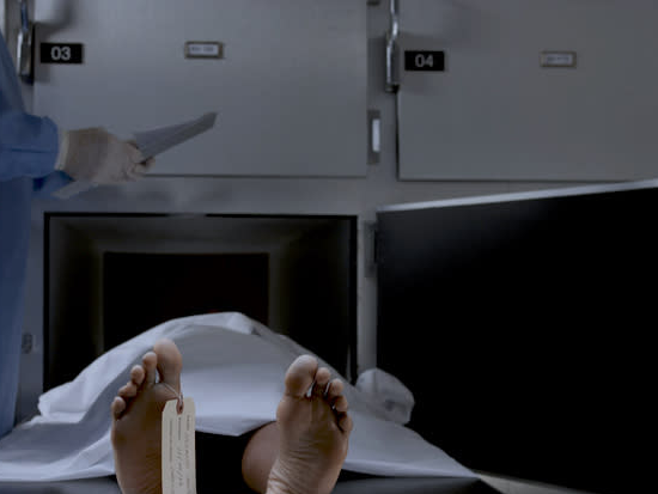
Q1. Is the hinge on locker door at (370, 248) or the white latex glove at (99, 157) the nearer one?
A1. The white latex glove.

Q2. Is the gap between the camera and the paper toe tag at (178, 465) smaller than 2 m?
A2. Yes.

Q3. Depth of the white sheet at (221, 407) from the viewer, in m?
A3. About 1.404 m.

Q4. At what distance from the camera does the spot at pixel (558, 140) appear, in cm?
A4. About 218.7 cm.

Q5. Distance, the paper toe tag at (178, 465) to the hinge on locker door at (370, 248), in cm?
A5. About 117.1 cm.

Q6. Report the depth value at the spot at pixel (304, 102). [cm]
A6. About 216.0 cm.

